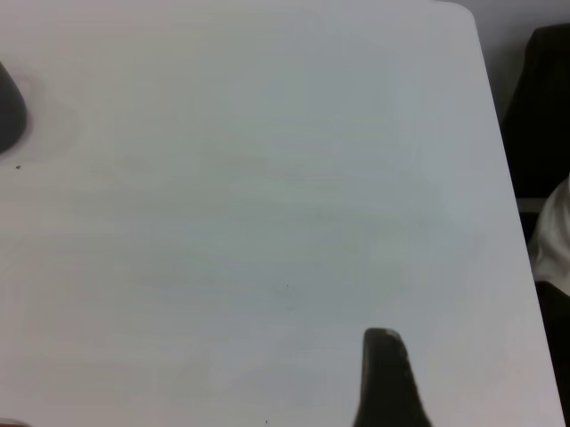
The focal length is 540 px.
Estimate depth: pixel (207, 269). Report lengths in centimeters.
51.5

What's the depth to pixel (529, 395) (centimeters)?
47.6

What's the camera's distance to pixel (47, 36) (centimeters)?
66.2

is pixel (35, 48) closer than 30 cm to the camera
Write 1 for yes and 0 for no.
0

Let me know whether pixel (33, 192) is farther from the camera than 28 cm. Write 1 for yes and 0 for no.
1

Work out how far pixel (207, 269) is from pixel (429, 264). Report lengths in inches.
8.6

